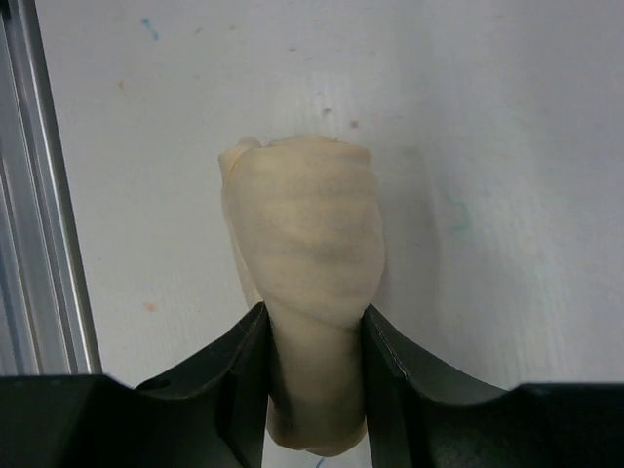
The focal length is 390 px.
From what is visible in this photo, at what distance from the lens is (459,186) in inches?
6.55

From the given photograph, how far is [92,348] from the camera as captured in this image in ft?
0.784

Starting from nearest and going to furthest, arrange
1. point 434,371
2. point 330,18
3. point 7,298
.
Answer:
1. point 434,371
2. point 330,18
3. point 7,298

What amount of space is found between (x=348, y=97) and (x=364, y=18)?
0.118 feet

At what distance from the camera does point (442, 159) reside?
0.168 meters

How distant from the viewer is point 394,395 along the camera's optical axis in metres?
0.078

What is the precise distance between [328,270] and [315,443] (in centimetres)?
5.5

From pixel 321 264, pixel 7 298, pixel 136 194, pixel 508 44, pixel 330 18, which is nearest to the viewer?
pixel 321 264

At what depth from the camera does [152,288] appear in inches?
8.70

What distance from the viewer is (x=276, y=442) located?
124 millimetres

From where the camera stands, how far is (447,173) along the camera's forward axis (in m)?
0.167

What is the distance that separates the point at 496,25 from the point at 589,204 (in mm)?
82

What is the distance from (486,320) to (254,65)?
16.3 cm

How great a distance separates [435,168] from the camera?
169 mm

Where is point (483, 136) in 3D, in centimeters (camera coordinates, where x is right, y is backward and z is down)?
(6.9, -16.2, -4.4)

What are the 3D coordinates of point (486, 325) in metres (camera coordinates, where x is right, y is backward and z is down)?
(0.073, -0.168, 0.037)

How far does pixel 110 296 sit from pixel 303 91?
0.166 metres

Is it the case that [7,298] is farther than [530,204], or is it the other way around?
[7,298]

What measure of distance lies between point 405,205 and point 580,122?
0.249 feet

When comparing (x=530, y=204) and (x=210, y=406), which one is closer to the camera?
(x=210, y=406)

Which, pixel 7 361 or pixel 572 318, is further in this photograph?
pixel 7 361

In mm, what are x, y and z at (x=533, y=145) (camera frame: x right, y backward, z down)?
(88, -156, -39)

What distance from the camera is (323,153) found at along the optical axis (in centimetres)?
11.7
